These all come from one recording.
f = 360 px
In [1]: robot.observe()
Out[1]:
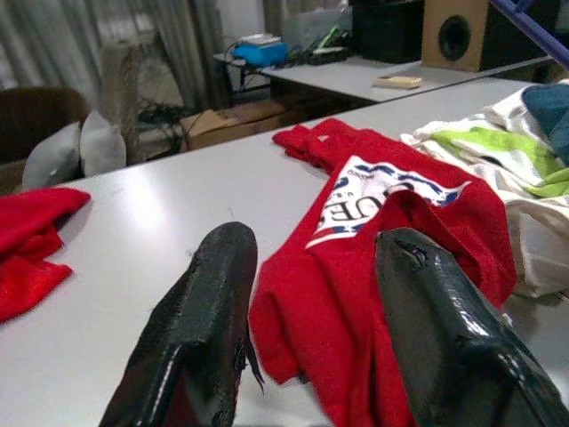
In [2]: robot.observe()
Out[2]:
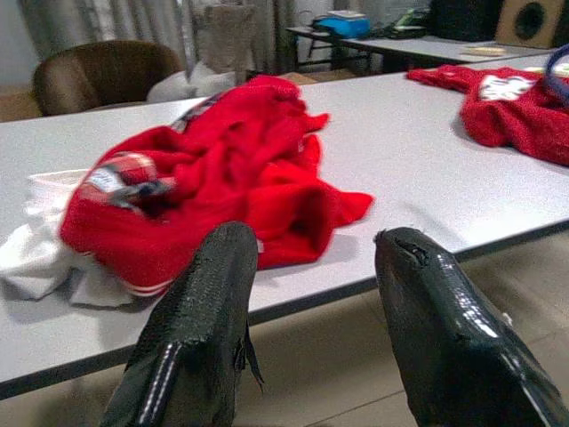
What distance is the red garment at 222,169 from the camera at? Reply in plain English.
It's roughly 34.2 cm from the lens.

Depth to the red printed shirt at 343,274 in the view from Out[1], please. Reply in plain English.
Roughly 26.2 cm.

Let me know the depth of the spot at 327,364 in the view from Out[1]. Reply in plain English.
Estimated at 22.7 cm.

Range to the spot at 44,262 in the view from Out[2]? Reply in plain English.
I'd estimate 27.5 cm.

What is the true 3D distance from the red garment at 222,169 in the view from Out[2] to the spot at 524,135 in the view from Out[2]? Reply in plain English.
They're about 42.5 cm apart.

